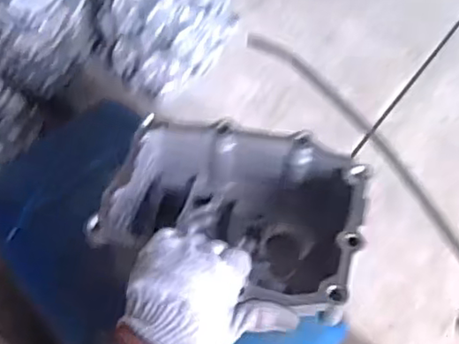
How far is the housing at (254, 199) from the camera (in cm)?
62.8
